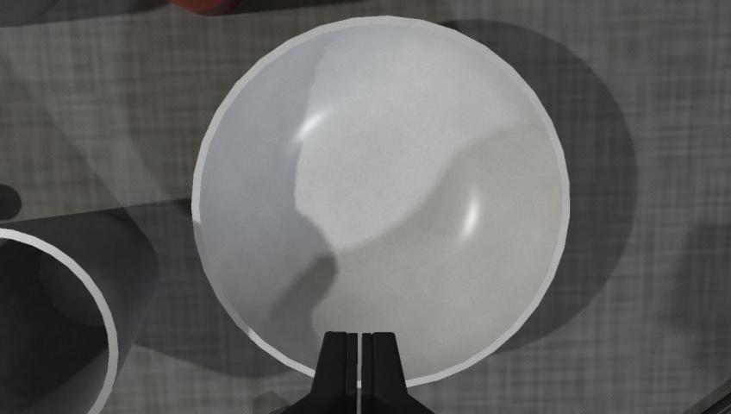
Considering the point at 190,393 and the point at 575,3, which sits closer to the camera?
the point at 575,3

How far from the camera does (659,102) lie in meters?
0.311

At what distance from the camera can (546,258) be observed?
0.910ft

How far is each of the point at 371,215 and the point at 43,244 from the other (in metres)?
0.141

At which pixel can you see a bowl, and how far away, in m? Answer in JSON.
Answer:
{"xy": [381, 196], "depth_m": 0.312}

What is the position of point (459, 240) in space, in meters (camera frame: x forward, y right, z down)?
(0.313, 0.043, 0.015)

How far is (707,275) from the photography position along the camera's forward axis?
1.068 feet

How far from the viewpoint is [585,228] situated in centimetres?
32.0

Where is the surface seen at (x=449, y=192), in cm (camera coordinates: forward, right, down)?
(31.2, 3.8, -0.6)

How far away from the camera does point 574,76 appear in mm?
308

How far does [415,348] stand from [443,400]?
52mm

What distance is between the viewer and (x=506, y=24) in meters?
0.304

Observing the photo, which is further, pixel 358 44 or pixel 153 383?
pixel 153 383

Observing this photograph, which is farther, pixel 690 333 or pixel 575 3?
pixel 690 333

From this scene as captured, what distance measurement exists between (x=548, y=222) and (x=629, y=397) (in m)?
0.115

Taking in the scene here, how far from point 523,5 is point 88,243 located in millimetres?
204

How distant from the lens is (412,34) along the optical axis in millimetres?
266

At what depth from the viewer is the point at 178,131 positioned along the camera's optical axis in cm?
30.9

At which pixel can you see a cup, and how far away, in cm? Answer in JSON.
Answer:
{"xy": [65, 313], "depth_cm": 31.9}
